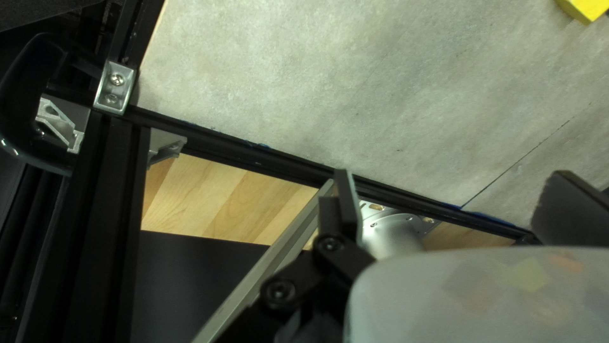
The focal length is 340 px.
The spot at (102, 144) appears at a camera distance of 22 centimeters.
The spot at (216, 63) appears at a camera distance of 25 centimeters.
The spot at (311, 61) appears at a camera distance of 27 centimeters.
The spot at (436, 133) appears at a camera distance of 38 centimeters.
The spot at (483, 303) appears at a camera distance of 7 centimeters.
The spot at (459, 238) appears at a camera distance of 60 centimeters.
